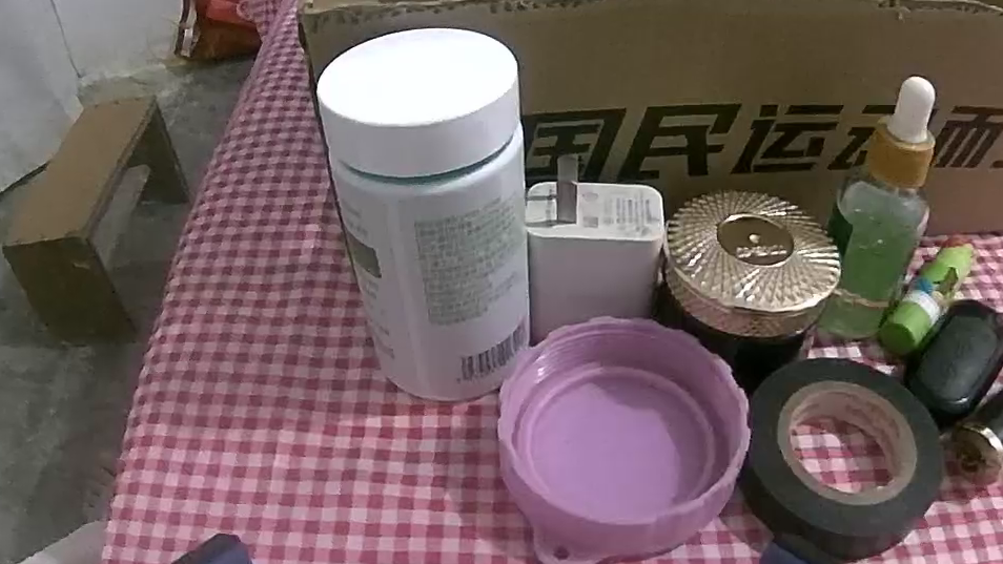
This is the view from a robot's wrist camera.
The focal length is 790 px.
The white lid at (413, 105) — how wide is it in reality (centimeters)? 4.5 cm.
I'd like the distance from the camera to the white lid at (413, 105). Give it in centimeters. 16.6 cm.
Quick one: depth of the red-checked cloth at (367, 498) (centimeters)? 20.5 cm.
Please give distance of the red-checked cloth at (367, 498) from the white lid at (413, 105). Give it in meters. 0.102 m.
